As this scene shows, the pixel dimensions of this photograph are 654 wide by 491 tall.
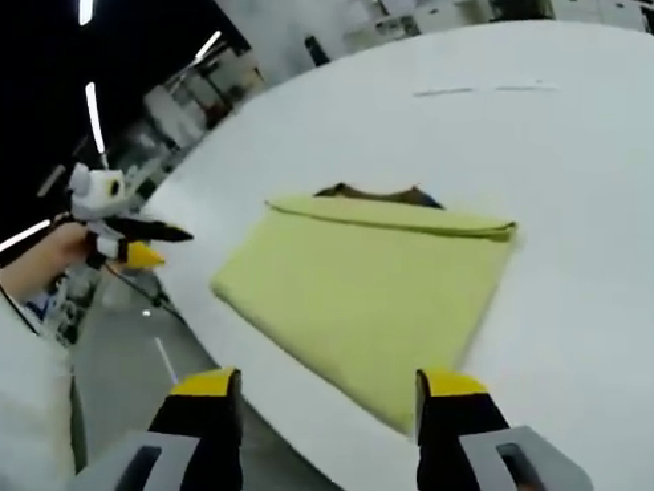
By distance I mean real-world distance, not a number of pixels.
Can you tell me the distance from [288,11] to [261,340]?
313.1 cm

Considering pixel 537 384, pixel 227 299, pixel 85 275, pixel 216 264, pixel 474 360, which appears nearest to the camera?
pixel 537 384

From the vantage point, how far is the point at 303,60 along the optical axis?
2.60 m

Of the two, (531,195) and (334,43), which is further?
(334,43)

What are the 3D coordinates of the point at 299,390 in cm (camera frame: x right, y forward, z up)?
(-2.5, 23.2, -13.2)

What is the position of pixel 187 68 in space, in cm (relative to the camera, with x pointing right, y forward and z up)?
(-255.0, 395.8, 326.0)

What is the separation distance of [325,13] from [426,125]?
8.712ft

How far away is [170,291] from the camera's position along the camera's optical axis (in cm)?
51.0

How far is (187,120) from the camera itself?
461.2cm

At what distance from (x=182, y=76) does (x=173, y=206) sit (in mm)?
4797

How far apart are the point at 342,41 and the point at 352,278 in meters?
2.89

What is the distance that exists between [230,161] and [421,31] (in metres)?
2.01

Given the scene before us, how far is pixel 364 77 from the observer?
731 mm

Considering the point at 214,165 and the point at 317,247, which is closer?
the point at 317,247

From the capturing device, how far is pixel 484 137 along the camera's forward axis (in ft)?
1.01

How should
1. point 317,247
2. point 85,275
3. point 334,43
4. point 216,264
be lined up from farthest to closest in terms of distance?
point 85,275, point 334,43, point 216,264, point 317,247

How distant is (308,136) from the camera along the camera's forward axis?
0.62 meters

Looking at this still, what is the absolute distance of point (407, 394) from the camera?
170 millimetres

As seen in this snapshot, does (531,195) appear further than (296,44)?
No

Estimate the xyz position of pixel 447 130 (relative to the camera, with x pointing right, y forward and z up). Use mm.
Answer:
(174, 357, 167)

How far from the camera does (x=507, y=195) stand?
239 millimetres

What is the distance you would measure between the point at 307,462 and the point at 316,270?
199mm

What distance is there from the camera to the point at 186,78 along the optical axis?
13.529 ft
